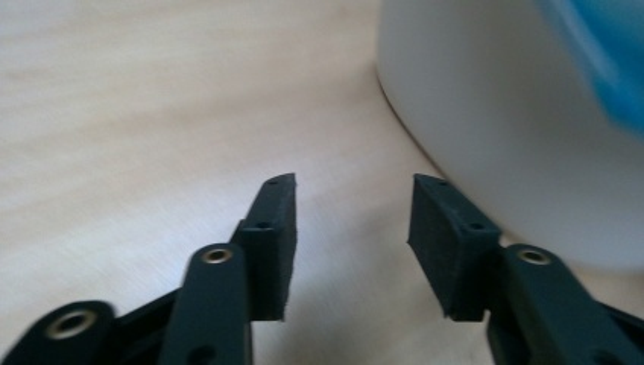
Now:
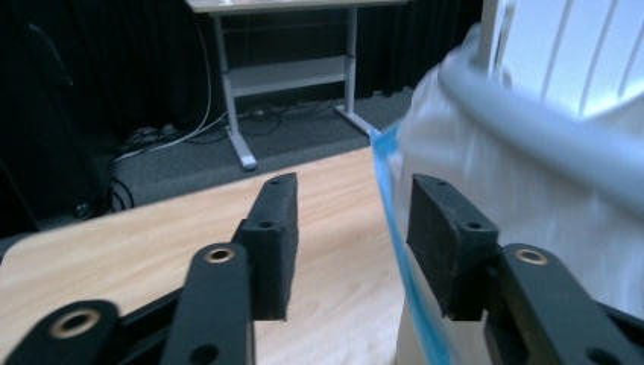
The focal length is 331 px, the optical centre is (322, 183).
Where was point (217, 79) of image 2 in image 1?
out of view
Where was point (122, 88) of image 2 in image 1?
out of view
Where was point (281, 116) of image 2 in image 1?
out of view
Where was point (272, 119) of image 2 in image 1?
out of view
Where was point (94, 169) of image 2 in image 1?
out of view
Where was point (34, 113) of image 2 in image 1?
out of view
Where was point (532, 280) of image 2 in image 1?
on the gripper
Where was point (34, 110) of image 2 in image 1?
out of view
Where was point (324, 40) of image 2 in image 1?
out of view
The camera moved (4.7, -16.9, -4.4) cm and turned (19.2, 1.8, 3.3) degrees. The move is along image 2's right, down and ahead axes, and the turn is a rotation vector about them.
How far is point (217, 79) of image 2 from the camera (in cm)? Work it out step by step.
Same point in image 1: out of view, so can't triangulate
Depth by eye ≈ 179.9 cm
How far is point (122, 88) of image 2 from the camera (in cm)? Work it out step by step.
Same point in image 1: out of view, so can't triangulate
Depth by eye ≈ 174.1 cm
